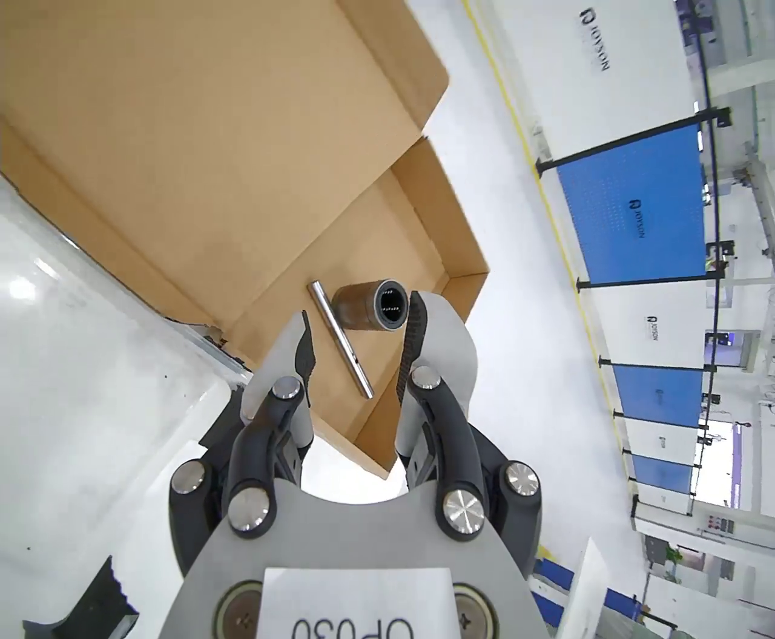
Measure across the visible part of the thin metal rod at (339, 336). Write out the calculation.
Real span ≈ 14.8 cm
Opposite edges: (312, 282), (371, 399)
Span in the image = √((371 − 312)² + (399 − 282)²) = 131 px
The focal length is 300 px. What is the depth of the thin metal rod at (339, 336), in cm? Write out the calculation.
Depth = focal length × real span ÷ span in the image = 300 × 14.8 ÷ 131 = 33.9 cm
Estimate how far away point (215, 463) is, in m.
0.077
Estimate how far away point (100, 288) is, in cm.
20.0
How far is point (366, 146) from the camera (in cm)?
27.9
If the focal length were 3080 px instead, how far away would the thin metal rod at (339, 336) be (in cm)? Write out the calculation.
Depth = focal length × real span ÷ span in the image = 3080 × 14.8 ÷ 131 = 348.0 cm
